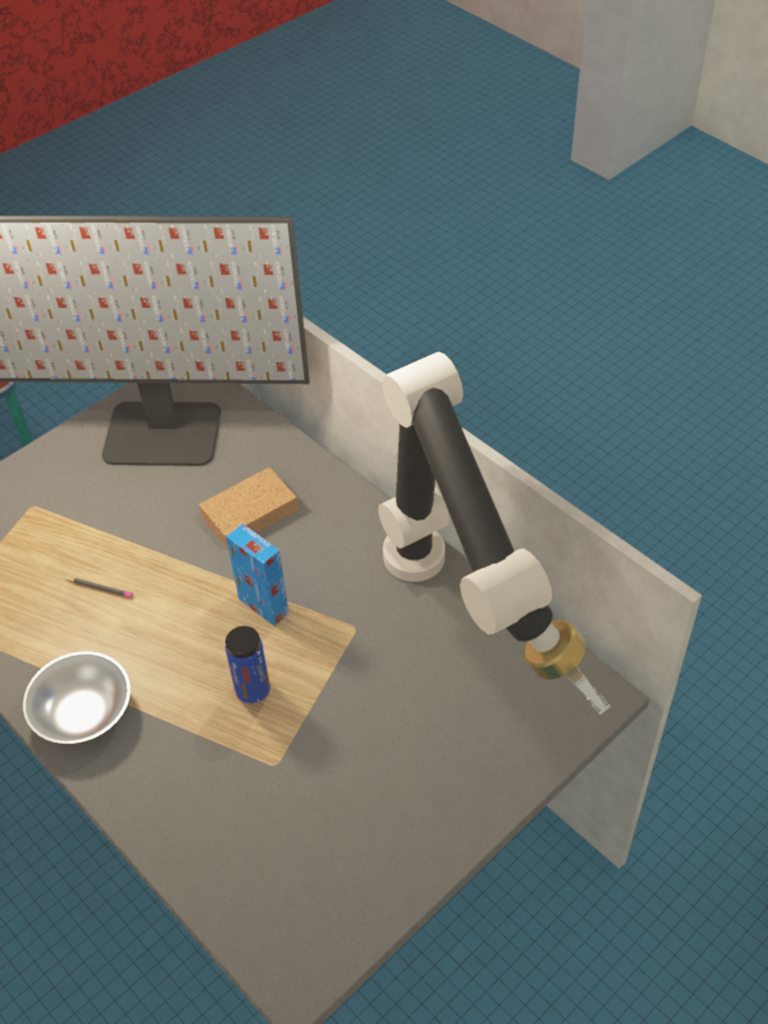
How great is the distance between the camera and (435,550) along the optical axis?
2196 millimetres

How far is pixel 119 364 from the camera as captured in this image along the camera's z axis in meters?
2.303

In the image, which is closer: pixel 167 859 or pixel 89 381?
pixel 167 859

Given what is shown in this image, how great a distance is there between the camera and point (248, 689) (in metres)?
2.003

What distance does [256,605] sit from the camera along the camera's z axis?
84.21 inches

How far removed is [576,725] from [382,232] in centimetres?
240.5

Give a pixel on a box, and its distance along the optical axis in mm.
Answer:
(249, 505), 2273 mm

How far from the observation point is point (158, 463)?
2.391m

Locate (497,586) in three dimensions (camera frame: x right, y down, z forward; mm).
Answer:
(150, 98, 1616)

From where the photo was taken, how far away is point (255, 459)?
2.400m

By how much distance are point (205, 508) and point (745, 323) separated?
2.076 m

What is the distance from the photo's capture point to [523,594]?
1624 millimetres

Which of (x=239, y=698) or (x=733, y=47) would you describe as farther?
(x=733, y=47)

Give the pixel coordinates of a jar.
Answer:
(247, 664)

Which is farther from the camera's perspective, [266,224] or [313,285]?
[313,285]

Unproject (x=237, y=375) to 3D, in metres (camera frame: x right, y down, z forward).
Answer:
(-0.276, -0.258, 2.312)

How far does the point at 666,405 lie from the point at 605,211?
2.989 feet

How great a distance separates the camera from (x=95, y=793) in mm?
1945

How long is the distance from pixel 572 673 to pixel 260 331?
2.967ft
